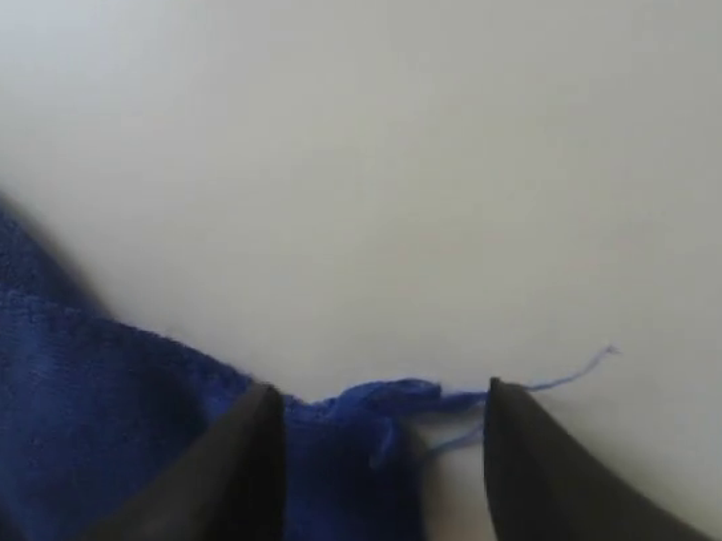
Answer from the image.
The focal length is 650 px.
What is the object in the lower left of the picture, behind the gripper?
It is a piece of dark blue fabric that looks like a towel.
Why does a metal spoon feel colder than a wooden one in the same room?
Metal conducts heat away from your hand faster than wood does.
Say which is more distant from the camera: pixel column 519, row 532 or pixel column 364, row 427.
Pixel column 364, row 427, I'd say.
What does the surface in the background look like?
It is a plain, smooth, off-white surface.
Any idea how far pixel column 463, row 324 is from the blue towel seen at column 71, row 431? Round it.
My estimate is 9 centimetres.
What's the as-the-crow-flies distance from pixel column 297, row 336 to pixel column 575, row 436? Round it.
~7 centimetres
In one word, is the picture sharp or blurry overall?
Blurry
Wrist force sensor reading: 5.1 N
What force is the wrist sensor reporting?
5.1 N
